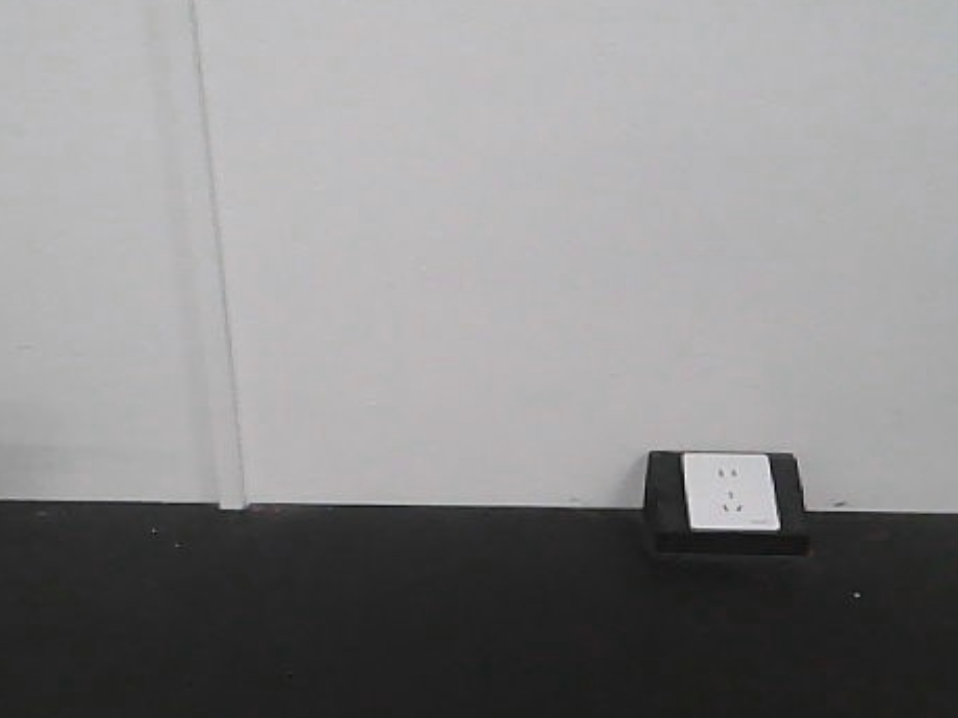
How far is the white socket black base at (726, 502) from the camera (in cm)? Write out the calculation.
True size ≈ 10.4 cm
Opposite edges: (726, 451), (726, 554)
Apparent size = 554 - 451 = 103 px
Focal length ≈ 1030 px
Distance from the camera = focal length · true size / apparent size = 1030 · 10.4 / 103 = 104.0 cm
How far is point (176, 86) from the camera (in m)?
0.917
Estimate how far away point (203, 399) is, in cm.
104.1
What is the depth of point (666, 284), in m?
0.977
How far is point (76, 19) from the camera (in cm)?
90.1
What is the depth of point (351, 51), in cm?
90.1
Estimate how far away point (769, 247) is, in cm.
96.5
